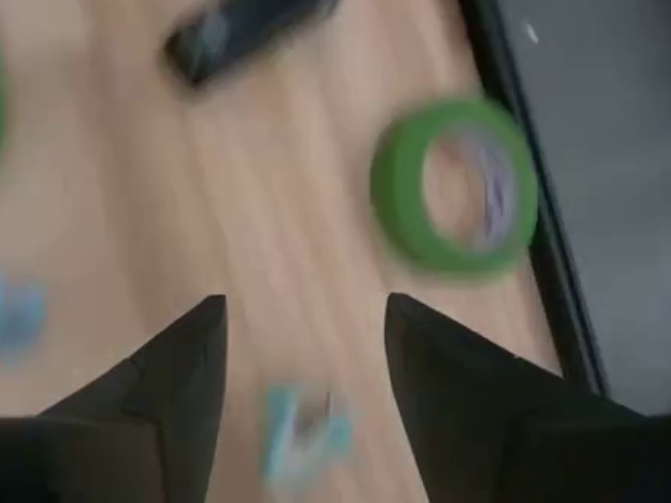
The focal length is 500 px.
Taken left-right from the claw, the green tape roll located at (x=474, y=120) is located 0.126m right.
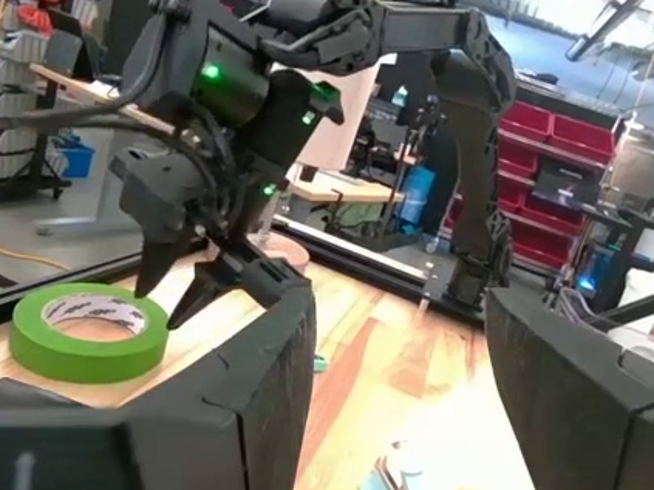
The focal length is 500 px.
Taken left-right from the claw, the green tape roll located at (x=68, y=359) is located 0.226m left.
